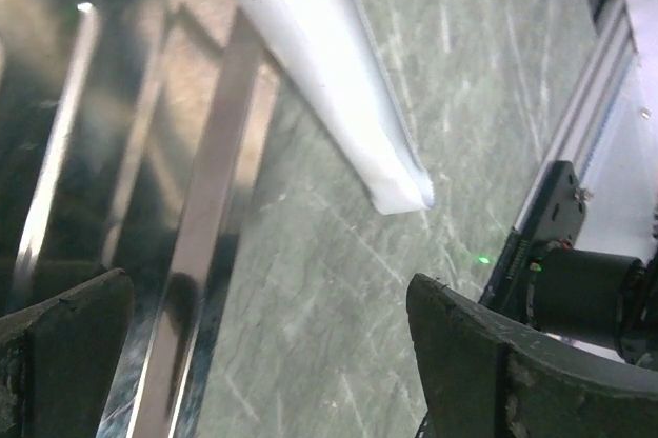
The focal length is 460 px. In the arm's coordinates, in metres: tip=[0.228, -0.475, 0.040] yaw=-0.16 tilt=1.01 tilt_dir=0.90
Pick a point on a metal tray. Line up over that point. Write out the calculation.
Metal tray: pixel (197, 243)
Going straight down, the gripper lands at: (216, 266)
Gap right in the image ≈ -0.009 m
Gap up in the image ≈ 0.009 m
Image right, in the arm's axes = (cos(yaw), sin(yaw)) = (cos(-0.16), sin(-0.16)) = (0.987, -0.159)
Image up, in the arm's axes = (-sin(yaw), cos(yaw)) = (0.159, 0.987)
Move = gap right × image right + gap up × image up = -0.009 × (0.987, -0.159) + 0.009 × (0.159, 0.987) = (-0.007, 0.010) m
Goal = tip + move = (0.228, -0.475) + (-0.007, 0.010) = (0.221, -0.465) m
Distance to move = √((-0.007)² + 0.010²) = 0.012 m
Lined up already (within 0.02 m)? 0.012 < 0.02, so yes
